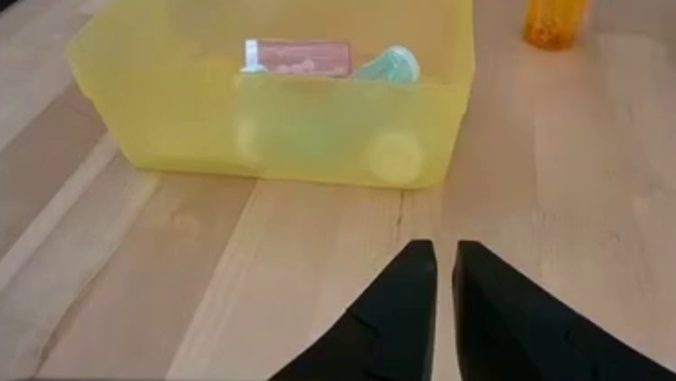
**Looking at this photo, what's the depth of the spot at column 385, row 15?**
about 0.358m

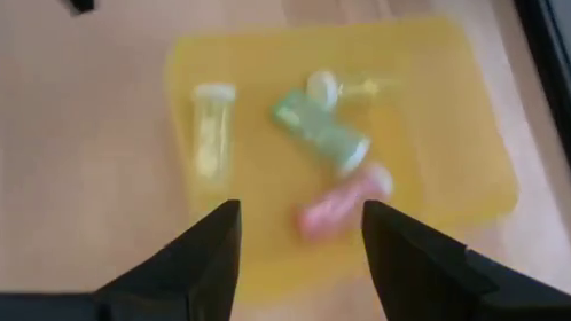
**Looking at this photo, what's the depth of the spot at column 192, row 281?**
about 0.065m

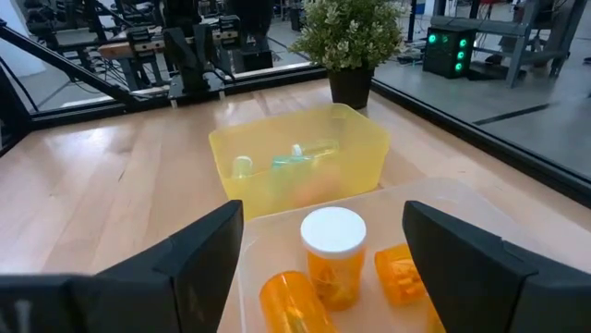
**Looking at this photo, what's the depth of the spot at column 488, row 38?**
about 3.445m

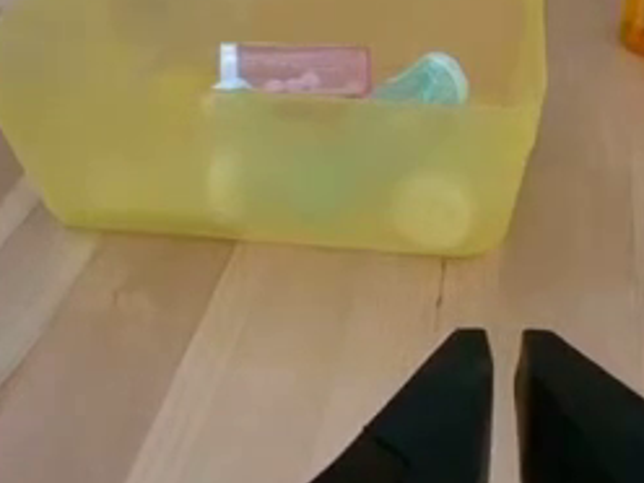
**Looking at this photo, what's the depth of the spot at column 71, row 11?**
about 0.344m

